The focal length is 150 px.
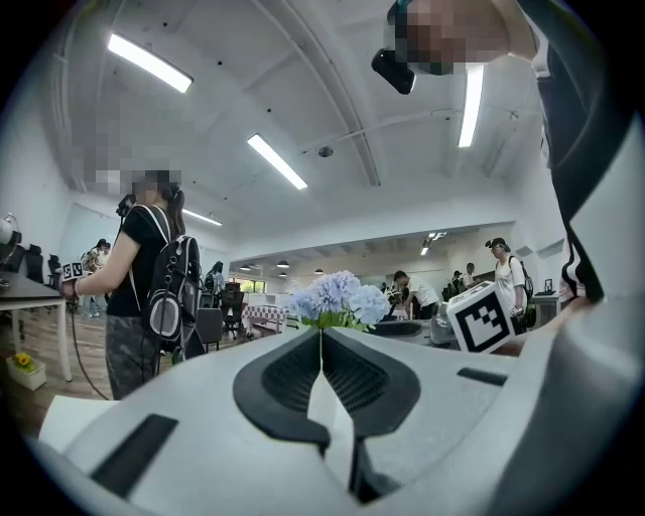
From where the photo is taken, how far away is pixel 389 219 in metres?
2.97

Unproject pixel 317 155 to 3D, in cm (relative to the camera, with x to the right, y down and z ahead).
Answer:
(-5.3, -201.9, 272.7)

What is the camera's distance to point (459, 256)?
4219 millimetres

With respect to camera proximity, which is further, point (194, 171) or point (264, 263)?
point (264, 263)

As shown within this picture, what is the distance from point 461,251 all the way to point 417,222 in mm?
3403

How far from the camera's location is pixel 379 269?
5107 millimetres

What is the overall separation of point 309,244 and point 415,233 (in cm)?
242.2

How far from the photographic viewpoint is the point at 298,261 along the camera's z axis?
19.684 ft

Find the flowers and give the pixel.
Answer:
(339, 298)

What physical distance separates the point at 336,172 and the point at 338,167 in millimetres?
157

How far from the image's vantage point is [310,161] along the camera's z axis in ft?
9.45

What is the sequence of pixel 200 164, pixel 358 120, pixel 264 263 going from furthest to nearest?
pixel 264 263
pixel 200 164
pixel 358 120

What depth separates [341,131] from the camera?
2180 millimetres

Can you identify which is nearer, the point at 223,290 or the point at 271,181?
the point at 223,290

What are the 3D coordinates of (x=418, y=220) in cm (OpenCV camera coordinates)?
(195.4, -71.3, 267.7)

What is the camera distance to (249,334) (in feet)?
8.38

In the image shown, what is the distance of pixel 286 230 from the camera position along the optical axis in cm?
427.9

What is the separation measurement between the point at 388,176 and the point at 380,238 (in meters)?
1.44
